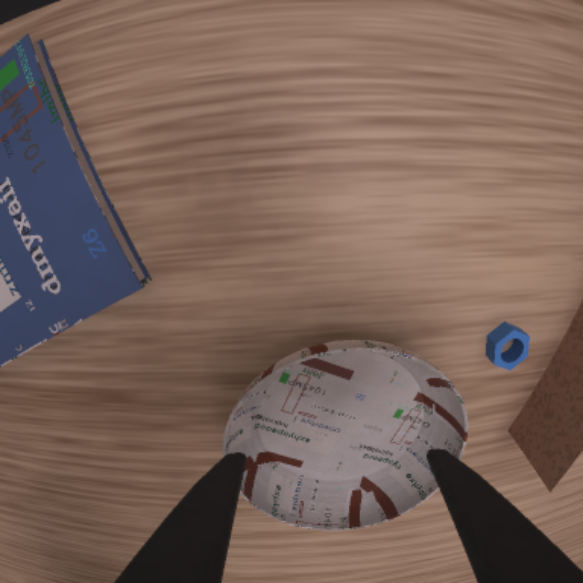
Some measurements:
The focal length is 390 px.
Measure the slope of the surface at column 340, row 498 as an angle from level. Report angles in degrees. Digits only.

55

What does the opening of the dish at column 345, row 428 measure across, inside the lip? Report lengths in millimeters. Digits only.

107

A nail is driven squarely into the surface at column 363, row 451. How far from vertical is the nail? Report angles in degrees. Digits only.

0

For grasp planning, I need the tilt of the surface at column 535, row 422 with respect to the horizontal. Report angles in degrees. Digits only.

90

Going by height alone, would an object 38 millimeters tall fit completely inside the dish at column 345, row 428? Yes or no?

No.

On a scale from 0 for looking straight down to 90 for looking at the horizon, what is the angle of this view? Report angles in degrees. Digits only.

19

